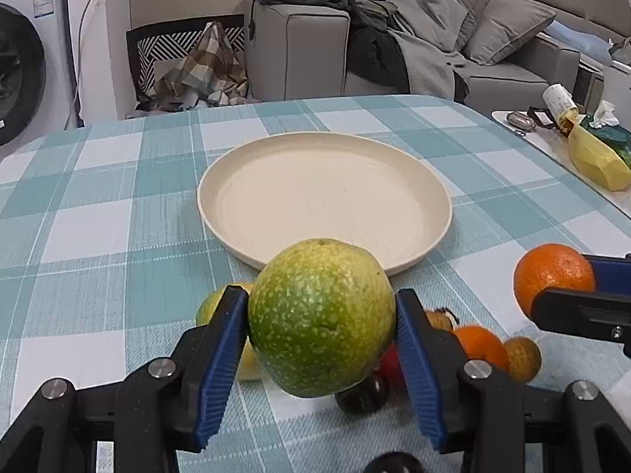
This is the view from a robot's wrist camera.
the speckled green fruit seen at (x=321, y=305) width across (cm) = 4.5
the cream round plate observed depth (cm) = 31.8
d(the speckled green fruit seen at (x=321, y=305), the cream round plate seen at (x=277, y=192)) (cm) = 22.6
